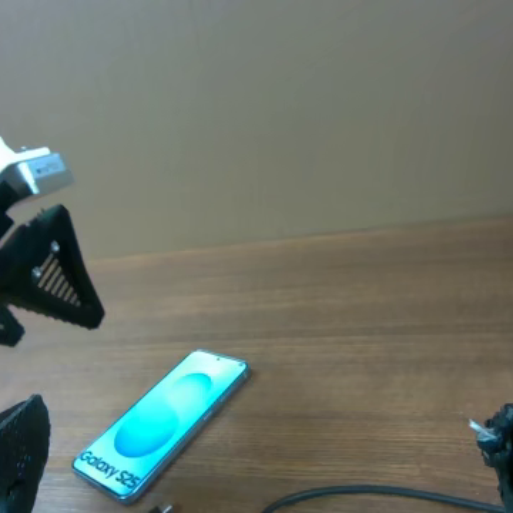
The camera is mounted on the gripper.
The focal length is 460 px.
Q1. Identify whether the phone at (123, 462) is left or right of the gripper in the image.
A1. Easy: left.

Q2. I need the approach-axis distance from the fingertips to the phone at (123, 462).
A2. Approximately 16.3 cm.

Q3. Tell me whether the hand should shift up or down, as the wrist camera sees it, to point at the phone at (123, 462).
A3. Down, in the image.

